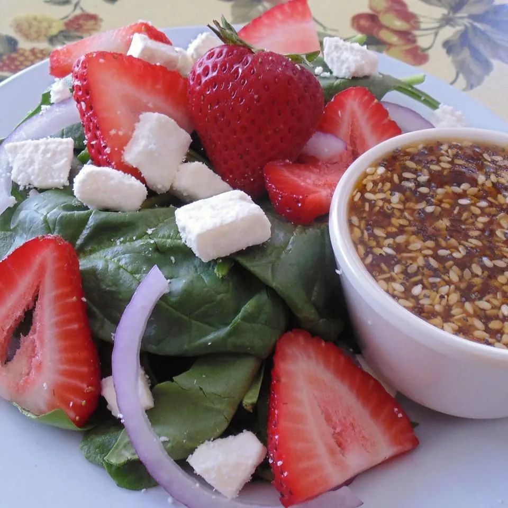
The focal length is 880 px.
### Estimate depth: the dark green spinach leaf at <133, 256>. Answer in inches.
Maybe 7.6 inches.

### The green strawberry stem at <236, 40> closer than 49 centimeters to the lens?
Yep

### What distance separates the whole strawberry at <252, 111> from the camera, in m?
Approximately 0.199 meters.

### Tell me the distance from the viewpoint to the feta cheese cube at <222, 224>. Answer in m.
Its depth is about 0.185 meters.

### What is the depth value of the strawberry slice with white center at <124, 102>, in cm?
The strawberry slice with white center at <124, 102> sits about 21.0 centimeters away.

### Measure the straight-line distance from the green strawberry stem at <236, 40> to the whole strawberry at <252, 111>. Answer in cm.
About 1.7 centimeters apart.

